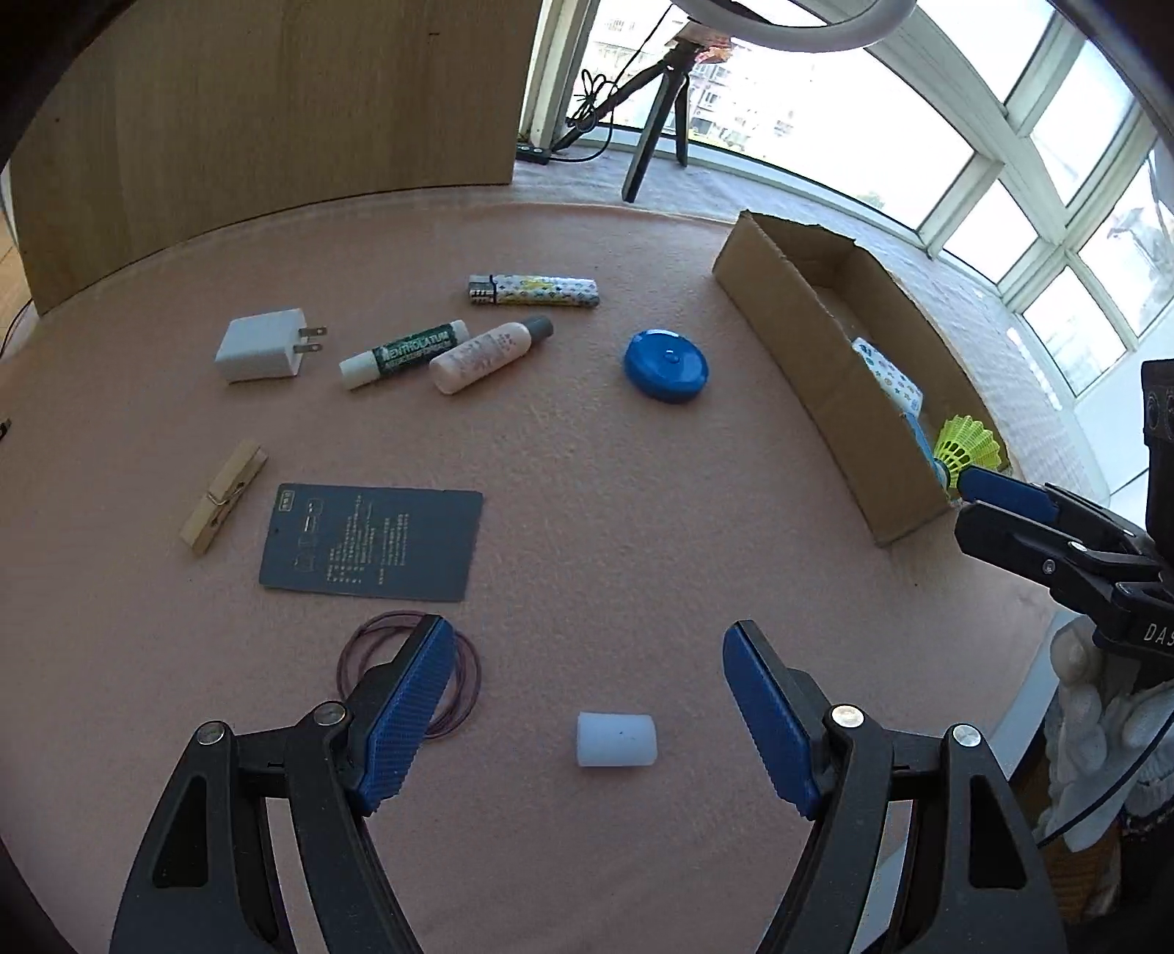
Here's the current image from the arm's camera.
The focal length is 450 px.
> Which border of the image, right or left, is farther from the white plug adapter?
Right
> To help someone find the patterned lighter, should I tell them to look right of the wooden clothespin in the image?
Yes
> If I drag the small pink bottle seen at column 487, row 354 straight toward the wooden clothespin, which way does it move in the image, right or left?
Left
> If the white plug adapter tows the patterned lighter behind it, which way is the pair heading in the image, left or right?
Left
